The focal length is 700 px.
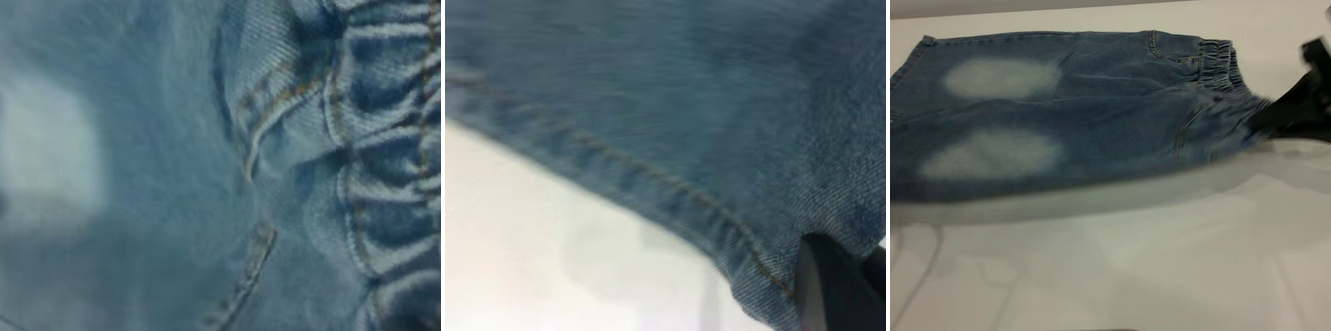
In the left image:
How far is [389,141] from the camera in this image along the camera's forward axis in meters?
0.128

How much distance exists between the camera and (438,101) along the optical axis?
0.121 metres

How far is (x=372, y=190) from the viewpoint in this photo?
0.427 feet

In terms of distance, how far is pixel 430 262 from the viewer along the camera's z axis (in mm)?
120

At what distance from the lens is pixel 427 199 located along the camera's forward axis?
0.394 feet

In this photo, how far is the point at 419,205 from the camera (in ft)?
0.398

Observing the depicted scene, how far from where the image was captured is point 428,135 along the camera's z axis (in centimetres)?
12.1
